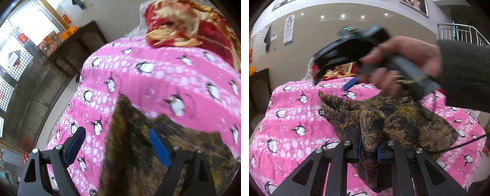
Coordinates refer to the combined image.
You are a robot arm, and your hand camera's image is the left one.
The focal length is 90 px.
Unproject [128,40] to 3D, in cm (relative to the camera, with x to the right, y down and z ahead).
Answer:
(5.6, -29.3, 36.1)

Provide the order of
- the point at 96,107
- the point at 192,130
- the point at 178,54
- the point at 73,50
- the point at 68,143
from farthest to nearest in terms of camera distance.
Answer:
the point at 73,50 → the point at 96,107 → the point at 178,54 → the point at 192,130 → the point at 68,143

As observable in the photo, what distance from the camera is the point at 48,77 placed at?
153.3 centimetres

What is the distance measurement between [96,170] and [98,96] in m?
0.232

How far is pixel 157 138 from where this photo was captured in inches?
3.36

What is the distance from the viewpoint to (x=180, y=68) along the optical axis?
170 millimetres

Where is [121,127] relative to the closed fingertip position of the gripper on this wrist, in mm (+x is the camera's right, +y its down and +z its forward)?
(12, 24, 89)

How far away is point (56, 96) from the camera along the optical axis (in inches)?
70.55

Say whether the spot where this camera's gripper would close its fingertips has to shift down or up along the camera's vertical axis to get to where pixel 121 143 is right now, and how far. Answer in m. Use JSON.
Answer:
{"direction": "down", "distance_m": 0.060}

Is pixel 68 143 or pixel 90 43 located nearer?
pixel 68 143

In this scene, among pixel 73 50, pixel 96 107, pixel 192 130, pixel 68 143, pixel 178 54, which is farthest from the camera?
pixel 73 50

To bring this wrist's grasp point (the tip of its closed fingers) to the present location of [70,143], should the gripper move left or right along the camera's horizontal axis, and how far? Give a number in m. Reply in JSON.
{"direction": "left", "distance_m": 0.044}

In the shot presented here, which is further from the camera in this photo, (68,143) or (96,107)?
(96,107)

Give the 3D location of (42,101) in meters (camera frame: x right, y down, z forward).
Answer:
(-1.629, -0.033, 1.547)

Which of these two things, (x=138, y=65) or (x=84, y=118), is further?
(x=84, y=118)

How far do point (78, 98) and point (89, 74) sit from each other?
0.107 meters

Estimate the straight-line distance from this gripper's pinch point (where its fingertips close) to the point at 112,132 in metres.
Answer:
0.097

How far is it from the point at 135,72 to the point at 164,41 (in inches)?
6.73

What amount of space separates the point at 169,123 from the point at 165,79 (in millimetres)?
95

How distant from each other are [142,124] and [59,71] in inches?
82.57

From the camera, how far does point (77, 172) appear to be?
22.1 cm

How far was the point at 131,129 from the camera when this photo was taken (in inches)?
8.17

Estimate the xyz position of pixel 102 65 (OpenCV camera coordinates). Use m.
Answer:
(-0.044, -0.121, 0.285)

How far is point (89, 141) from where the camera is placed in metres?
0.259

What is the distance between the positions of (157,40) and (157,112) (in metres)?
0.249

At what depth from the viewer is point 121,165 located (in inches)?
6.99

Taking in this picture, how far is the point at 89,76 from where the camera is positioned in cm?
32.9
